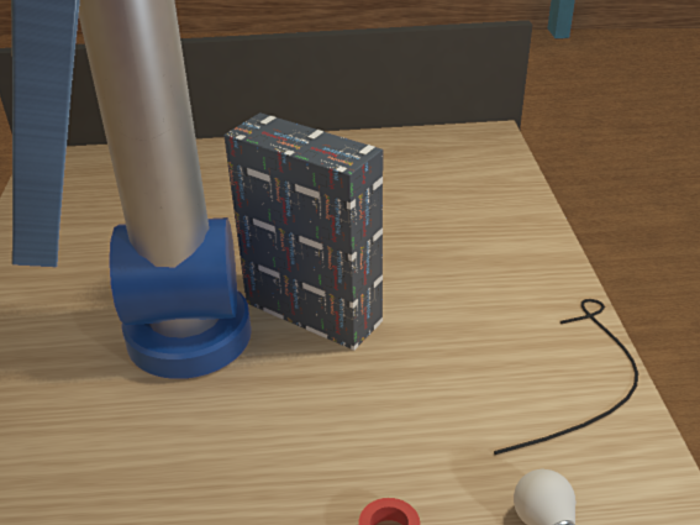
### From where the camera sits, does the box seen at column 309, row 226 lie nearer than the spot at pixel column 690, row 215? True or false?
true

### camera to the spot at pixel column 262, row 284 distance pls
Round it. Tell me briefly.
Roughly 88 cm from the viewpoint.

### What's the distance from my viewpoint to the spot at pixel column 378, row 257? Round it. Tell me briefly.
83 cm.

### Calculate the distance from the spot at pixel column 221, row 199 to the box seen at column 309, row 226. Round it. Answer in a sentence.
I get 34 cm.

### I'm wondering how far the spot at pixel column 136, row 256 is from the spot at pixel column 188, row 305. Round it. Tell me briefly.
roughly 7 cm

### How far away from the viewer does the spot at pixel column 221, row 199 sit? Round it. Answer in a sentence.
The depth is 110 cm.

